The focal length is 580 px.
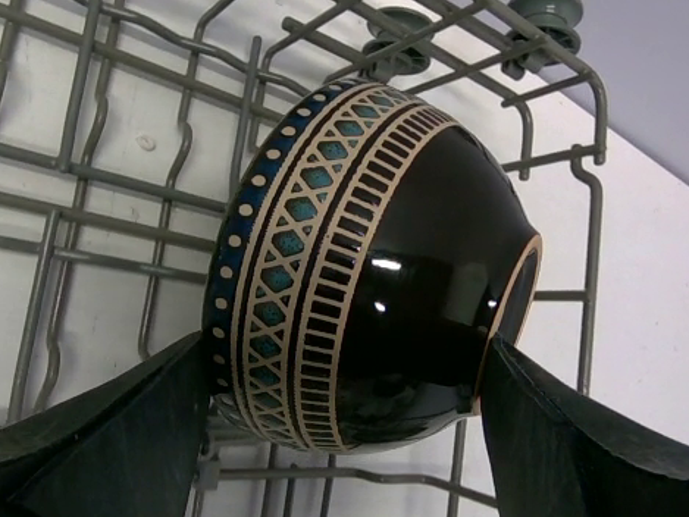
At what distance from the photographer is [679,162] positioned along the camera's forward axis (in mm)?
445

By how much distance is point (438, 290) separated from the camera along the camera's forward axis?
0.12 m

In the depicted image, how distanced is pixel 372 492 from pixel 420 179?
18.0 cm

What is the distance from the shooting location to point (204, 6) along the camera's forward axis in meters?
0.22

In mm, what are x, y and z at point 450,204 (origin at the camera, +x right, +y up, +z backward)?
(24, 12, -129)

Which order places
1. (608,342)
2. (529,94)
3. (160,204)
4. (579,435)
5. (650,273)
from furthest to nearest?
(650,273)
(608,342)
(529,94)
(160,204)
(579,435)

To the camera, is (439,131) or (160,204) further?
(160,204)

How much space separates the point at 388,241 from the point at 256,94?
0.13 metres

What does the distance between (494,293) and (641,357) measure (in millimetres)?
348

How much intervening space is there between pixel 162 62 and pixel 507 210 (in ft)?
0.45

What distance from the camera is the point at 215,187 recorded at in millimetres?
217

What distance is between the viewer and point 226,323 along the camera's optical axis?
12.9 centimetres

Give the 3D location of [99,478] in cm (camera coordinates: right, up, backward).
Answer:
(-3.7, -3.4, -8.8)

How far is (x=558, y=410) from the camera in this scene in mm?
91

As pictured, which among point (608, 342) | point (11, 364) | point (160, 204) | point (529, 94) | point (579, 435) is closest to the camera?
point (579, 435)

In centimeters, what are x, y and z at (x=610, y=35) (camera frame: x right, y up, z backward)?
(14.2, 11.9, -30.6)

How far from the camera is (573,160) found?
22.8 cm

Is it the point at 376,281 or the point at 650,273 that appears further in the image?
the point at 650,273

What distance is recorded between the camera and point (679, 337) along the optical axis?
0.46m

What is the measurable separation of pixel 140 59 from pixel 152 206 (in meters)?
0.05

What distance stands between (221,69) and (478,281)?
14.2 cm

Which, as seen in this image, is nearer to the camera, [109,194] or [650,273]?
[109,194]

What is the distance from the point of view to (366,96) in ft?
0.45
